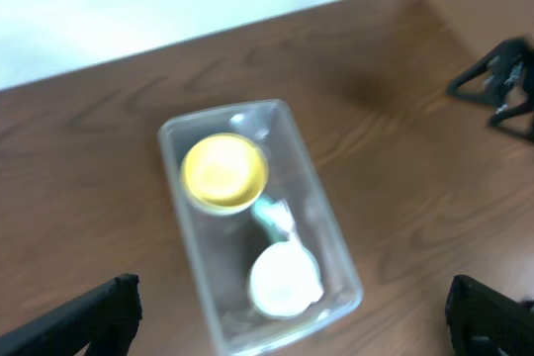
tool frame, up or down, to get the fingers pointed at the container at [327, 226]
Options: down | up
down
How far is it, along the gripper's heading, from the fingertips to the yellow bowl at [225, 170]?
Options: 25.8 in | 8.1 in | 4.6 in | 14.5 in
14.5 in
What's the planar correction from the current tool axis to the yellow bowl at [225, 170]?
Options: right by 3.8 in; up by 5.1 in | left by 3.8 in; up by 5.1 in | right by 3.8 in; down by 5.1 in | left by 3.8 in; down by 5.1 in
left by 3.8 in; down by 5.1 in
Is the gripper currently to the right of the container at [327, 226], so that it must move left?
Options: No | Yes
No
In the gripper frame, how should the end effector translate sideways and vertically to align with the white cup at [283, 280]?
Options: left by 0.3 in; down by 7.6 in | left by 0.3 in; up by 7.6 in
left by 0.3 in; down by 7.6 in
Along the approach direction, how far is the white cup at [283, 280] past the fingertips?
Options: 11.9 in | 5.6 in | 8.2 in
8.2 in
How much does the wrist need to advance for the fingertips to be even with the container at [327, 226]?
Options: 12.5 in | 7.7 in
12.5 in
